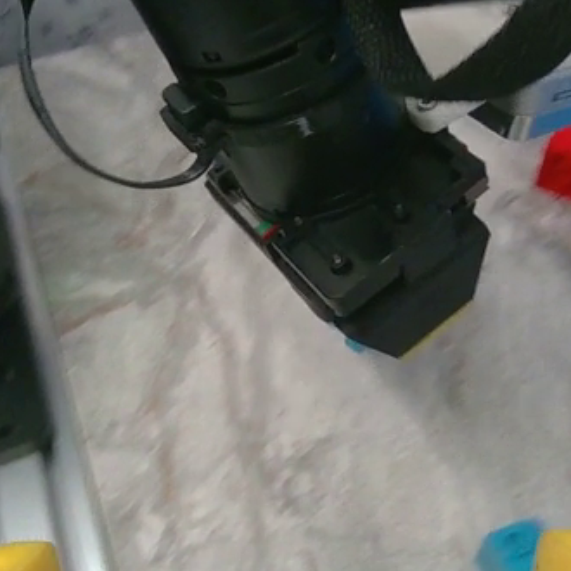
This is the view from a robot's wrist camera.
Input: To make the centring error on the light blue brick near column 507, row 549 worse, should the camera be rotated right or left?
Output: left
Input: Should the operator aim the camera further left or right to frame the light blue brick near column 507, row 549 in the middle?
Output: right
